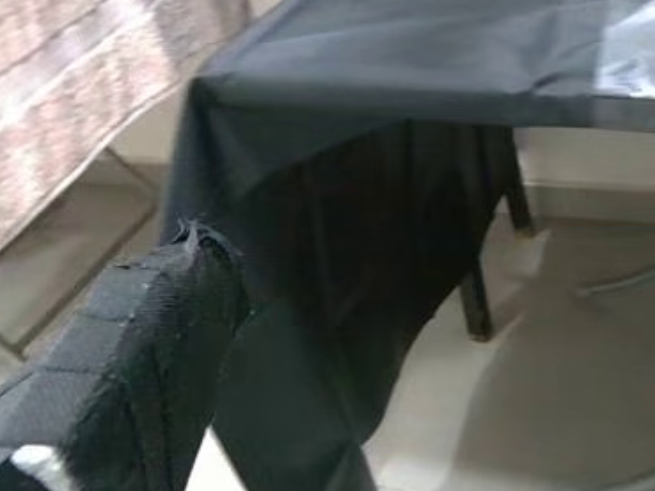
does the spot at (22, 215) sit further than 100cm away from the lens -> No
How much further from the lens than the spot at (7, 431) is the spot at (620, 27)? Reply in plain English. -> 28.1cm farther.
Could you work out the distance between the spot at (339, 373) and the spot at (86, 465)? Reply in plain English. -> Roughly 59.6cm.
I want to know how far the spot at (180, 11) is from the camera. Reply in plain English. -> The depth is 90.4cm.
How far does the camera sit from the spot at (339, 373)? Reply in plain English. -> The spot at (339, 373) sits about 65.5cm away.
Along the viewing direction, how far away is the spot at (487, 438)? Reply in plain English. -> Close to 96.3cm.
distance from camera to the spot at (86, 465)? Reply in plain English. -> It's about 6.7cm away.
